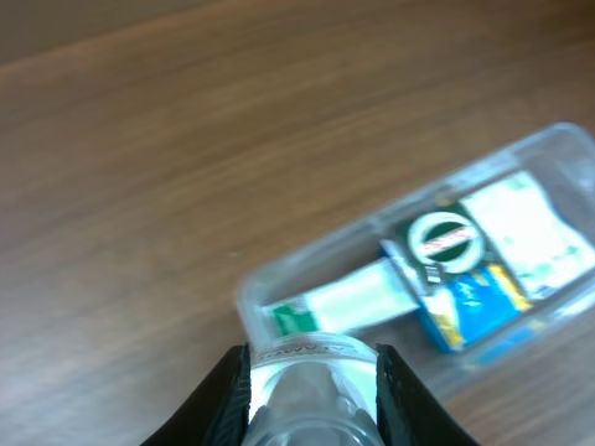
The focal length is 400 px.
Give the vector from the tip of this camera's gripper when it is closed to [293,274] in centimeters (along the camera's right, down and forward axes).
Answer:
(-0.8, 1.5, 29.1)

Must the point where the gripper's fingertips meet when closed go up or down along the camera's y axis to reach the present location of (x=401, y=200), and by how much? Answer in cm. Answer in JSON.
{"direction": "up", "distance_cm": 5.8}

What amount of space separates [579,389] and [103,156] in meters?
0.517

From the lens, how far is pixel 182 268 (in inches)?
15.39

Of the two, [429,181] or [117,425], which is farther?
[429,181]

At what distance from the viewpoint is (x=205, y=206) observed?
16.37 inches

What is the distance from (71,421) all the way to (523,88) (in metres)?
0.580

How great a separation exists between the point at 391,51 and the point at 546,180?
24.3 centimetres

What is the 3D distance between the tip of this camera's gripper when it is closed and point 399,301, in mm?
261

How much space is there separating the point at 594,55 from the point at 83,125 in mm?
624

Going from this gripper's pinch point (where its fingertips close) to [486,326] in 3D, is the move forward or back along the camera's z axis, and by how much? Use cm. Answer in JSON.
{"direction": "forward", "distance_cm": 23.3}

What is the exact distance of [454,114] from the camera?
1.494 ft

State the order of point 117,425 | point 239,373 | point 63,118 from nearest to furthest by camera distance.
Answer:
point 239,373, point 117,425, point 63,118

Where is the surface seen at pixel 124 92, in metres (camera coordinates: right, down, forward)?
(-0.199, -0.151, 0.472)

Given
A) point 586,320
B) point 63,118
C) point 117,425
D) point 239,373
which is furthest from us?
point 63,118

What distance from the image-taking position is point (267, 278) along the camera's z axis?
0.386 m

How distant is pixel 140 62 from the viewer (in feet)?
1.600

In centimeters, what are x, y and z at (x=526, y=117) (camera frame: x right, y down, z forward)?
(26.6, -12.4, 45.3)

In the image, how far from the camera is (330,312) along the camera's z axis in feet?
1.096

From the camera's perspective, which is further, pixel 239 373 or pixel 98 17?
pixel 98 17

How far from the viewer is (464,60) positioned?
0.486 m

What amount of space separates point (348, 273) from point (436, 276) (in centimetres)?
9.1

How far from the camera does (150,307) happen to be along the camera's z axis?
0.377 metres

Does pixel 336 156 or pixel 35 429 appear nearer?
pixel 35 429

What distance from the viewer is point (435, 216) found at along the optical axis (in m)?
0.341

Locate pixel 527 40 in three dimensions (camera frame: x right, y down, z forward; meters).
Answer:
(0.295, -0.235, 0.498)

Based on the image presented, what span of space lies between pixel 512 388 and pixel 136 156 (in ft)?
1.419
